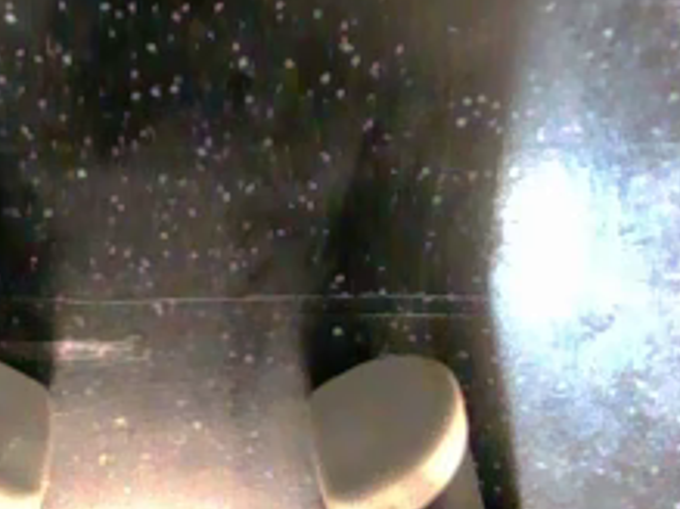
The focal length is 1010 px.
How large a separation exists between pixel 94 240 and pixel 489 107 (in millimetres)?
33

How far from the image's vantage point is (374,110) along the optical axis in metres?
0.080

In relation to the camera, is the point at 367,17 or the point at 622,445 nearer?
the point at 367,17

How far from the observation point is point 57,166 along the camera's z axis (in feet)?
0.250

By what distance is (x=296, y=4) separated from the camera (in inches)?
2.96

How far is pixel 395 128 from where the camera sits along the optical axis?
0.081m

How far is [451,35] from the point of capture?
0.260 ft

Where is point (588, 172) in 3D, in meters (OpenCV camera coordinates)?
(0.019, -0.007, 0.086)

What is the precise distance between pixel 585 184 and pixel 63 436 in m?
0.049

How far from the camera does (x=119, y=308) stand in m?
0.083

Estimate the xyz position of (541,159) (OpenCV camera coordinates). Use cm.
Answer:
(1.6, -0.8, 8.5)

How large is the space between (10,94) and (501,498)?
0.059 m

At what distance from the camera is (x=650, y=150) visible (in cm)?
8.6

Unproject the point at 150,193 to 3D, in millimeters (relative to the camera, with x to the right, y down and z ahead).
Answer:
(-15, -5, 79)

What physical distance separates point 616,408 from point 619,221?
1.9 cm

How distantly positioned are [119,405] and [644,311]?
0.046 m

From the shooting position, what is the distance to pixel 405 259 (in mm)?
86

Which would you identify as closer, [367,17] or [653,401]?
[367,17]

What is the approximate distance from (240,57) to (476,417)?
40 millimetres

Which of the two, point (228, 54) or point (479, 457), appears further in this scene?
point (479, 457)

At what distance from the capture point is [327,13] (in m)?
0.076
